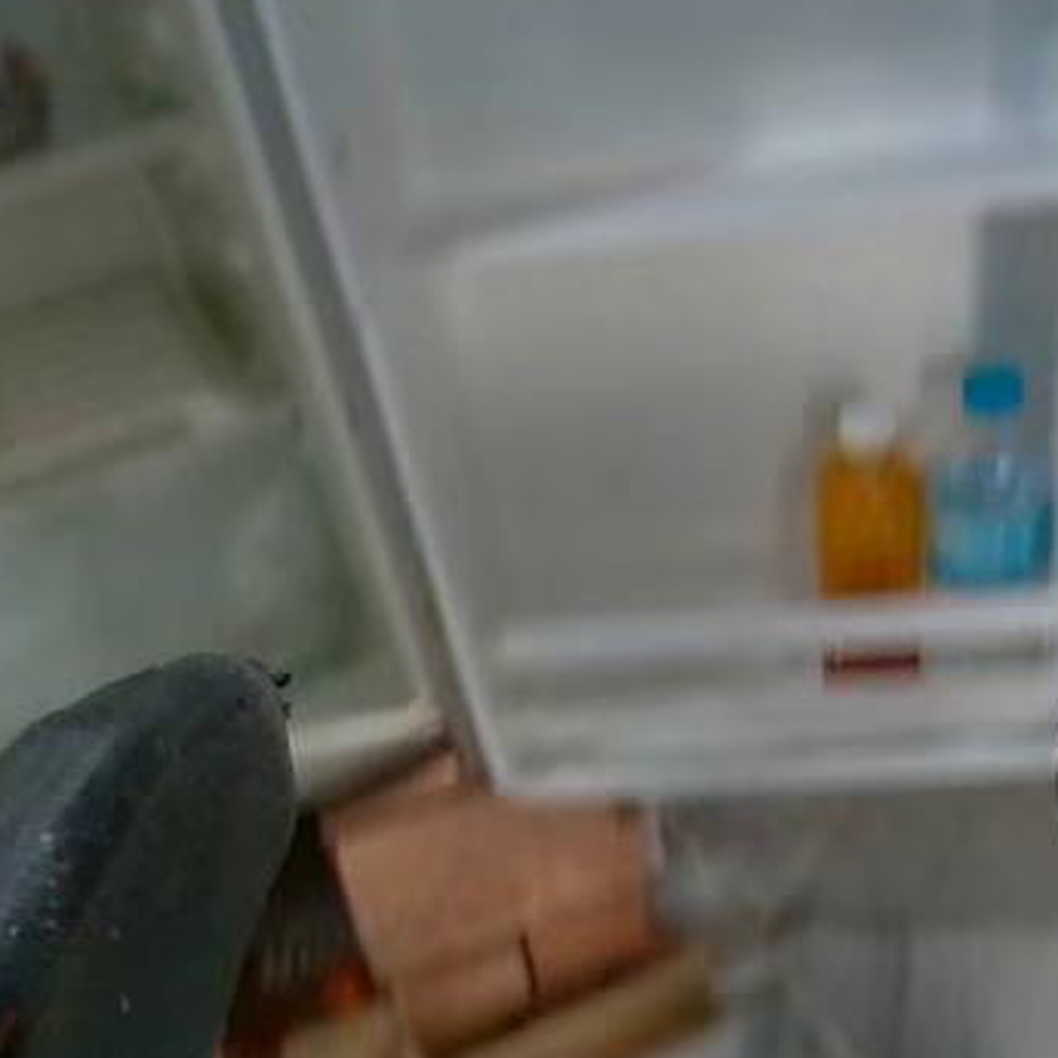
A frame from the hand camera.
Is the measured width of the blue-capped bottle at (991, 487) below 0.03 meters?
Nope.
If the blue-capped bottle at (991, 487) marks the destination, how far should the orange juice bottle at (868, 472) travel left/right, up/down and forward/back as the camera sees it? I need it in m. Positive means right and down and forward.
+0.062, +0.010, -0.012
